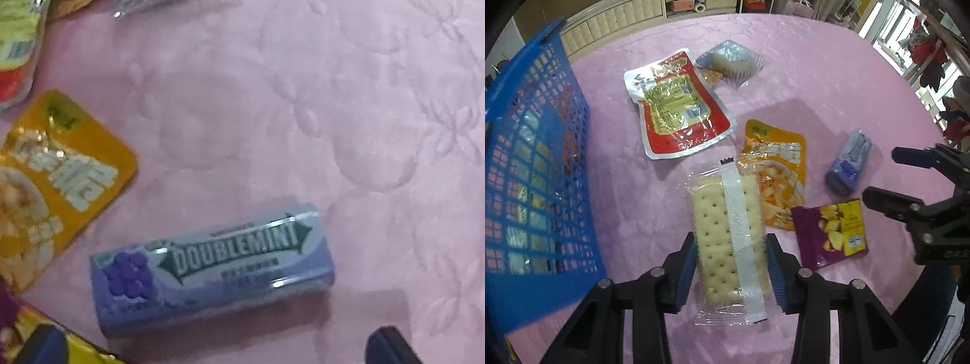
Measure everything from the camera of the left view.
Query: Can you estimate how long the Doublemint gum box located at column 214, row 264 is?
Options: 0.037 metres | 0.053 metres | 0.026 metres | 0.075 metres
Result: 0.075 metres
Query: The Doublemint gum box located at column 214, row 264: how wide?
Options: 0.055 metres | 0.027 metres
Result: 0.027 metres
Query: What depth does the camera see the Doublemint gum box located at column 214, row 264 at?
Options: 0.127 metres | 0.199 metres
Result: 0.127 metres
